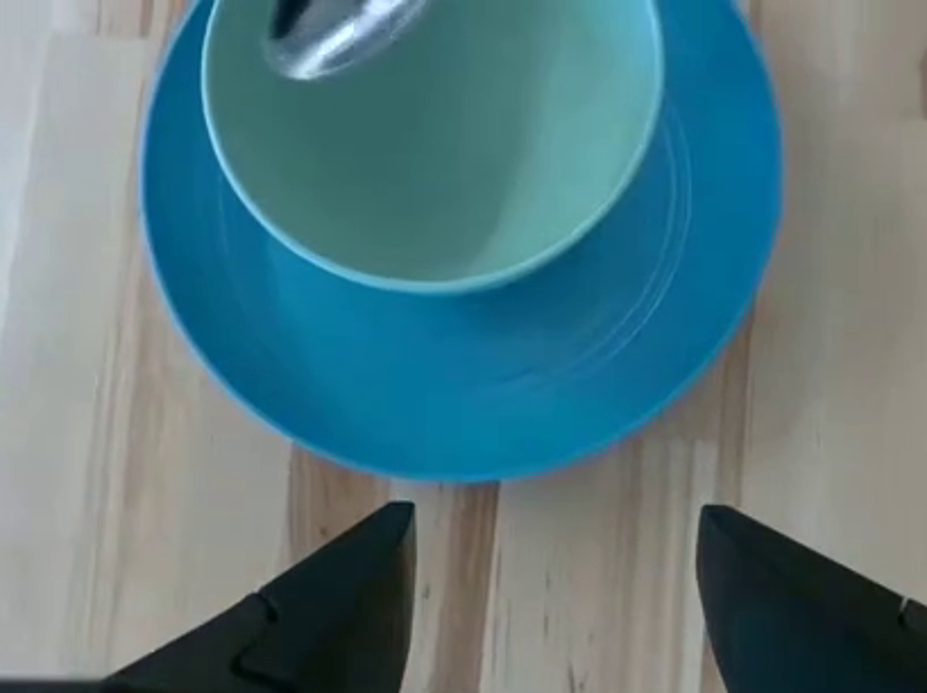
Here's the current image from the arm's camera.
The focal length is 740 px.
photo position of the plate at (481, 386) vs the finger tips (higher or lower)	higher
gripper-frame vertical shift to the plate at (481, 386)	35 millimetres down
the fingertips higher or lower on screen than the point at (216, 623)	higher
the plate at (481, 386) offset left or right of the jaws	20 millimetres to the left
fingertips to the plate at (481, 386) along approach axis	188 millimetres
